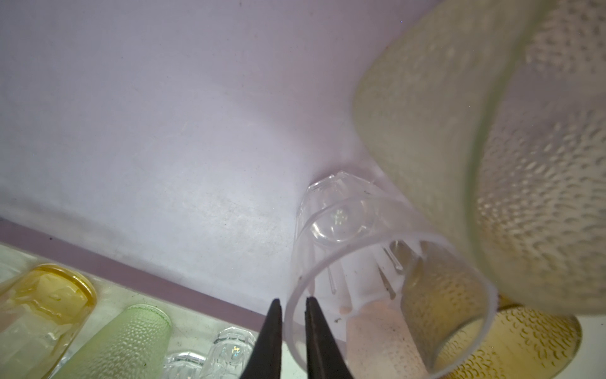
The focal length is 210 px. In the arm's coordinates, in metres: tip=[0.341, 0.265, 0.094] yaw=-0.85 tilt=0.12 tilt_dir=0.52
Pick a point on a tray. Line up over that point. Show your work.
Tray: at (163, 115)
Where the gripper would land: (292, 221)
Gap right in the image ≈ -0.084 m
Gap up in the image ≈ 0.075 m
Image right, in the arm's axes = (cos(yaw), sin(yaw)) = (cos(-0.85), sin(-0.85)) = (0.660, -0.751)
Image up, in the arm's axes = (-sin(yaw), cos(yaw)) = (0.751, 0.660)
Move = gap right × image right + gap up × image up = -0.084 × (0.660, -0.751) + 0.075 × (0.751, 0.660) = (0.001, 0.113) m
Target = tip + move = (0.341, 0.265) + (0.001, 0.113) = (0.342, 0.378) m
Distance to move = √(0.001² + 0.113²) = 0.113 m
Lined up already (within 0.02 m)? 0.113 ≥ 0.02, so no
